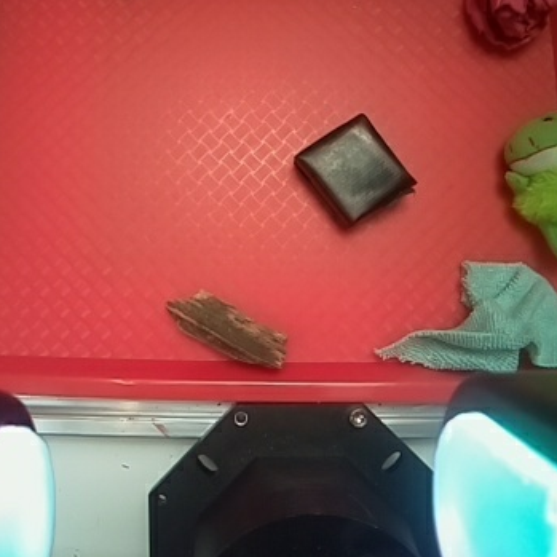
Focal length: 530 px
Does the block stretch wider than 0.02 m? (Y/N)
Y.
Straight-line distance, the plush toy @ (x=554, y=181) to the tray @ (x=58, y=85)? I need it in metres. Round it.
About 0.28 m.
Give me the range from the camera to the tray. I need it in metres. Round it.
About 0.31 m.
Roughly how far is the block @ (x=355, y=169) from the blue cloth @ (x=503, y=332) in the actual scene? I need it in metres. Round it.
About 0.12 m.
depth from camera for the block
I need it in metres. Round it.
About 0.28 m.
